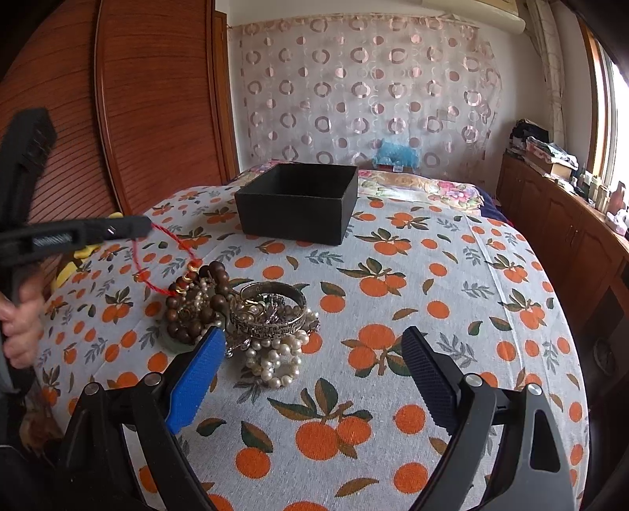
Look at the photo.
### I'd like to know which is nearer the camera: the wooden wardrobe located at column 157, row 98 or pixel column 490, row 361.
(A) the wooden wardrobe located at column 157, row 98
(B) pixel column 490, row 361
B

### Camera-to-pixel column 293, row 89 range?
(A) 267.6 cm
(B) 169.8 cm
B

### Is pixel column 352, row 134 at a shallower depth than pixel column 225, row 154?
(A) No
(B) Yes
A

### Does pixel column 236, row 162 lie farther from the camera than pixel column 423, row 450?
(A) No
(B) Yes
B

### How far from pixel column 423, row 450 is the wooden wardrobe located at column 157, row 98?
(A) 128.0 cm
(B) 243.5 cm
A

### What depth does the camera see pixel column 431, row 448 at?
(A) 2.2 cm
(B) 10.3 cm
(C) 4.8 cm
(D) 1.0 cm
B

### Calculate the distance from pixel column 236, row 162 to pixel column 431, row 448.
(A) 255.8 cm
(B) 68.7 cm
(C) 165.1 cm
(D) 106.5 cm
A

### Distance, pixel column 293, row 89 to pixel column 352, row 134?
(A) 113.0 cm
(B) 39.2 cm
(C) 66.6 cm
C

